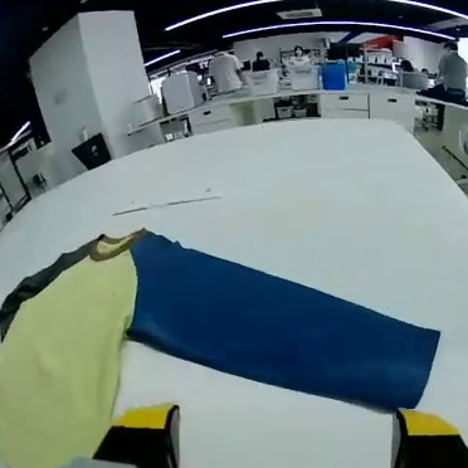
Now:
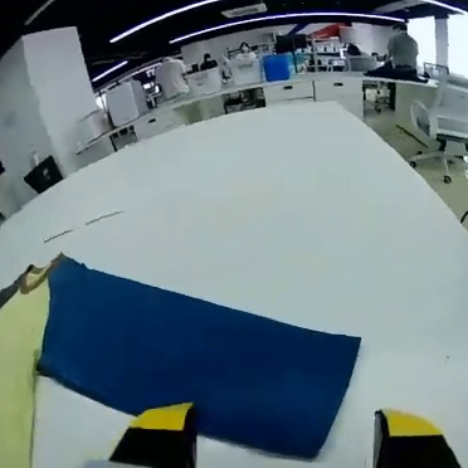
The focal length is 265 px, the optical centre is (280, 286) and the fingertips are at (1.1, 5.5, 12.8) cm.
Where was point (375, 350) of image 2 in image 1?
[445, 344]
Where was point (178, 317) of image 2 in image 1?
[276, 298]
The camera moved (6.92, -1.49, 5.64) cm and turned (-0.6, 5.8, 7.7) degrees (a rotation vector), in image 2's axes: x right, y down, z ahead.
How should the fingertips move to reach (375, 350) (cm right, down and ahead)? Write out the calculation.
Match in image 1: (445, 344)
Lens distortion: too large to triangulate
Depth by eye: about 16.7 cm
Right of the camera: about 6.4 cm
Down from the camera: about 4.3 cm
Offset = (right, down, depth) - fingertips = (6.4, 4.3, 16.7) - (1.1, 5.5, 12.8) = (5.3, -1.2, 3.9) cm
Between the fingers? no
